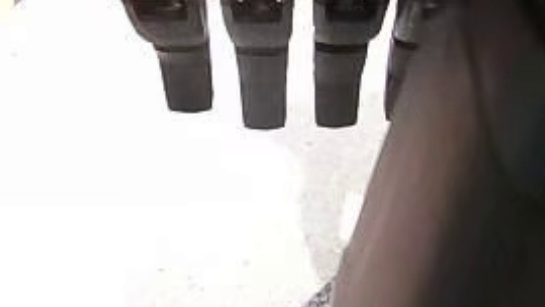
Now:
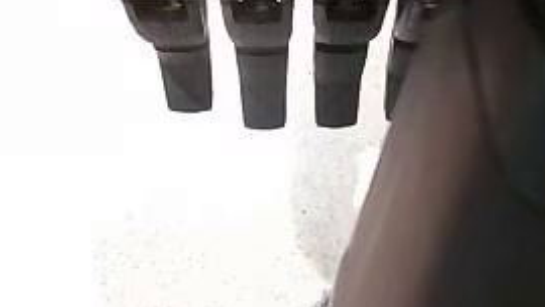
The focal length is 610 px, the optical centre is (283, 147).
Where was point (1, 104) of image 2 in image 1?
out of view
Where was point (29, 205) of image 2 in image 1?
[25, 226]
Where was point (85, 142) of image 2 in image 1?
[76, 168]
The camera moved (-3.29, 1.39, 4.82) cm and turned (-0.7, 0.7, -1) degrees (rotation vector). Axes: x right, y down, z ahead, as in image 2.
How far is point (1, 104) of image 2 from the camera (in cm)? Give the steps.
Match in image 1: out of view, so can't triangulate
Depth by eye ≈ 56.0 cm
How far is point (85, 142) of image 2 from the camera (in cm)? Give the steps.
Match in image 1: (76, 168)
Lens distortion: small
Corrected for the turn = (76, 168) rotated by (0.7, -0.7, 1) degrees = (67, 157)
Disparity in x = 67 − 85 = -18 px
Pixels from centre = 67 − 283 = -216 px
Depth = (focal length × move right − pixels from centre × move ahead) ÷ disparity = (610 × (-3.29) − (-216) × 4.82) ÷ (-18) = (-2006.9 − (-1041.12)) ÷ (-18) = -965.78 ÷ (-18) = 53.7 cm
